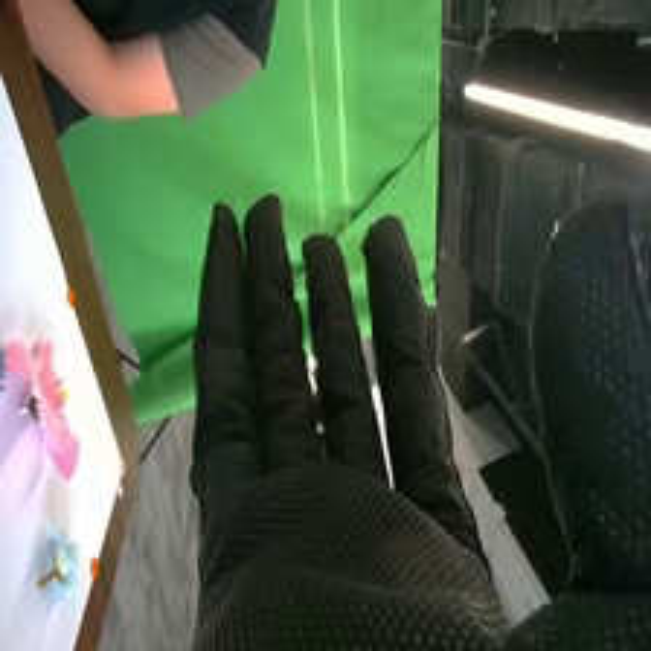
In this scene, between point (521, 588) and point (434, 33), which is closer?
point (434, 33)

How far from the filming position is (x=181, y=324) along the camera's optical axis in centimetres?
129.0

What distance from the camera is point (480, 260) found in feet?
6.725

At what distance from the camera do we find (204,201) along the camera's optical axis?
3.926 ft

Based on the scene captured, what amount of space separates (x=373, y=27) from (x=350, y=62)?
0.104 metres

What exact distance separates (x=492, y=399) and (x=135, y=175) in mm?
2493

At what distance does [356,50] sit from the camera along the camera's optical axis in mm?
1158

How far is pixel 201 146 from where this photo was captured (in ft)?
3.759

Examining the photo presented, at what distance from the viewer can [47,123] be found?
1.160 feet

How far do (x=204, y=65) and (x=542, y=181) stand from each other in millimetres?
1589

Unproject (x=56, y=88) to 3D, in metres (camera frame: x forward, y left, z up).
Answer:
(0.648, 0.541, 0.263)

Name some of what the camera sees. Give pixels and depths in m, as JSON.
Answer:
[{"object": "small pale-blue flower", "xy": [59, 565], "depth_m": 0.270}, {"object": "pink-petalled flower", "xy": [53, 422], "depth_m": 0.274}]

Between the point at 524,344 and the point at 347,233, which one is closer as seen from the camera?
the point at 347,233

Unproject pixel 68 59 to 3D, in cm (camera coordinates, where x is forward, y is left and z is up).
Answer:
(61.6, 49.3, 28.1)

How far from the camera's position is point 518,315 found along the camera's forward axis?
1.860 metres

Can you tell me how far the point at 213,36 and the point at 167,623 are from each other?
5.417 feet

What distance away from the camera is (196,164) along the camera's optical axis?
115.7cm
